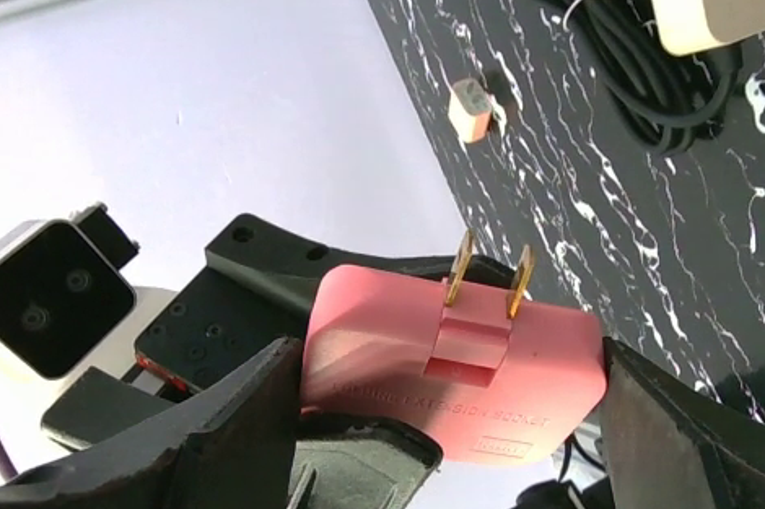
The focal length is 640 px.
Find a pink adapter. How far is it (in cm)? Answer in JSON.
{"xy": [493, 371], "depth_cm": 13.2}
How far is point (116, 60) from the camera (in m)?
0.789
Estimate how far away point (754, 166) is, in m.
0.324
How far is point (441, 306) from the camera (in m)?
0.130
